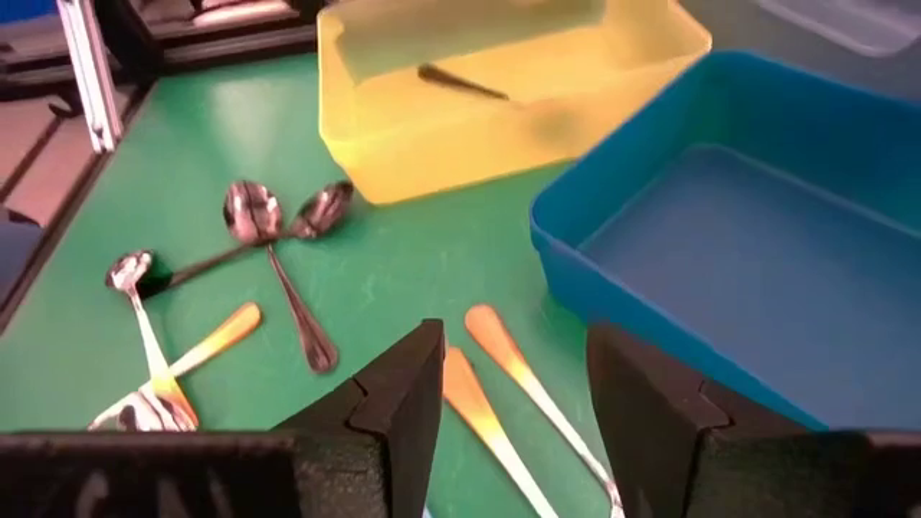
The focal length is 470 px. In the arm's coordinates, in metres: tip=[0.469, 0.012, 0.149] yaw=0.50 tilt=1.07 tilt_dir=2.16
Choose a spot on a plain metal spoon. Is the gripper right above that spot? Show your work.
Plain metal spoon: pixel (251, 202)
Where the gripper would land: (534, 496)
Offset right in the picture ≈ -0.180 m
Offset up in the picture ≈ 0.187 m
Picture right, in the arm's axes = (cos(yaw), sin(yaw)) = (cos(0.50), sin(0.50)) = (0.878, 0.479)
Picture up, in the arm's axes = (-sin(yaw), cos(yaw)) = (-0.479, 0.878)
Move = offset right · picture right + offset up · picture up = -0.180 · (0.878, 0.479) + 0.187 · (-0.479, 0.878) = (-0.248, 0.078) m
New position = tip + move = (0.469, 0.012) + (-0.248, 0.078) = (0.221, 0.090) m
Distance to move = √((-0.248)² + 0.078²) = 0.260 m
Lined up (within 0.02 m)? 0.260 ≥ 0.02, so no
